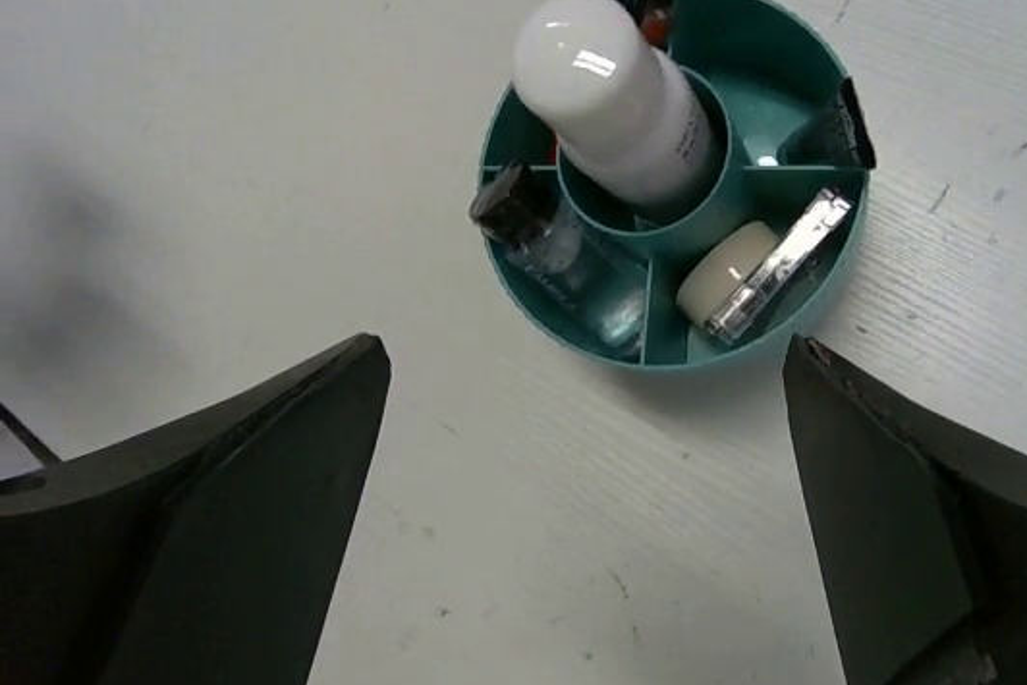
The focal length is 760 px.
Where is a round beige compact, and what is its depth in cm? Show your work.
Position in the image: (736, 257)
Edges: (684, 311), (765, 224)
Size in pixels = √((765 - 684)² + (311 - 224)²) = 119 px
True size ≈ 4.6 cm
Distance from the camera = focal length × true size / size in pixels = 760 × 4.6 / 119 = 29.4 cm
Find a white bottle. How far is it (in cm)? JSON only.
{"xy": [624, 112], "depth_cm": 20.4}
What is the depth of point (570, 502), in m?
0.364
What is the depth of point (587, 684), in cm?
34.7
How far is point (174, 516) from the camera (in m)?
0.079
